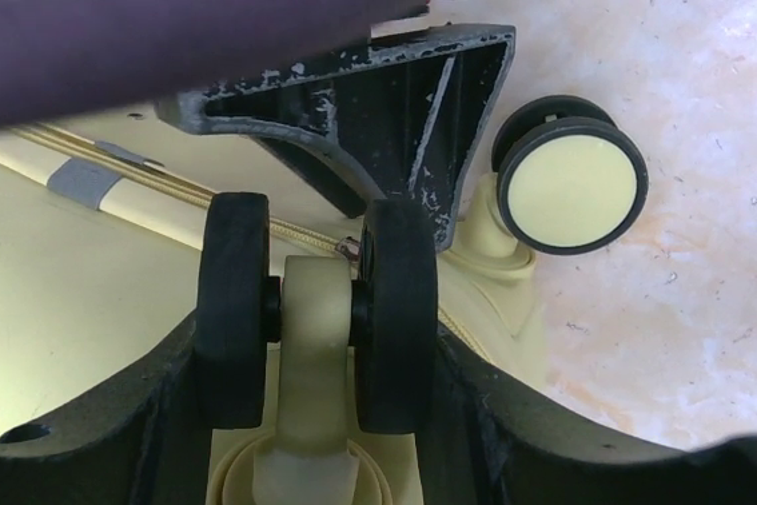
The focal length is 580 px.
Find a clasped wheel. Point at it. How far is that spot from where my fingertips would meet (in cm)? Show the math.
Where the fingertips would meet: at (318, 326), depth: about 14.9 cm
Clasped wheel: at (573, 181), depth: about 21.4 cm
Ahead = object depth - fingertip depth = 21.4 - 14.9 = 6.5 cm
Right of the fingertips: about 9.5 cm
Down from the fingertips: about -4.5 cm
Distance = sqrt(ahead^2 + right^2 + down^2) = sqrt(6.5^2 + 9.5^2 + (-4.5)^2) = 12.4 cm
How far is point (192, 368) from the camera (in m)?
0.110
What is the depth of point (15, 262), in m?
0.205
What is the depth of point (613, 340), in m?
0.288
